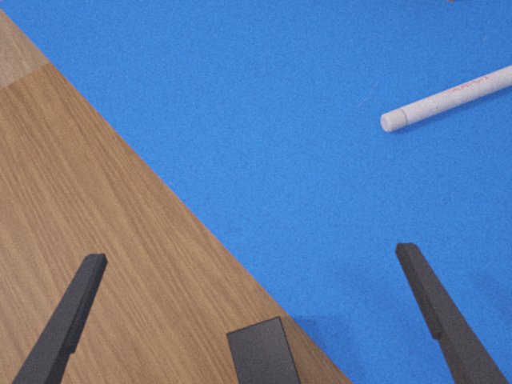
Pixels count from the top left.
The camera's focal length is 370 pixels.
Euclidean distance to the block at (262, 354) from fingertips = 5 cm
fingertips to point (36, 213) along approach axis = 6 cm
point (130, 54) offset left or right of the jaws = left 7 cm
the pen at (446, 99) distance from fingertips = 14 cm
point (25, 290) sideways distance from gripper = left 11 cm
